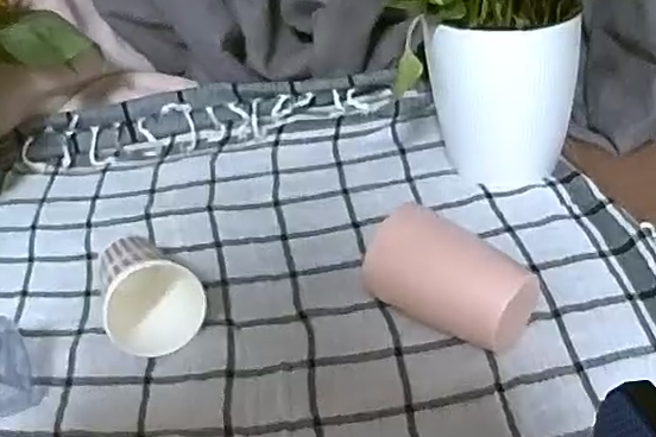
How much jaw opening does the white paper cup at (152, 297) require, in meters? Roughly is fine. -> 0.08 m
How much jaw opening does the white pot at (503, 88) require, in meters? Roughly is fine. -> 0.12 m
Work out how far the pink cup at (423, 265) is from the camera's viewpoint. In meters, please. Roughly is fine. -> 0.47 m
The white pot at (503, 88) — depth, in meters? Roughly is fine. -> 0.57 m
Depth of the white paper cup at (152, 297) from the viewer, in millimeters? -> 502 mm
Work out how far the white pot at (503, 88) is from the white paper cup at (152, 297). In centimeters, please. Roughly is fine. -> 32 cm
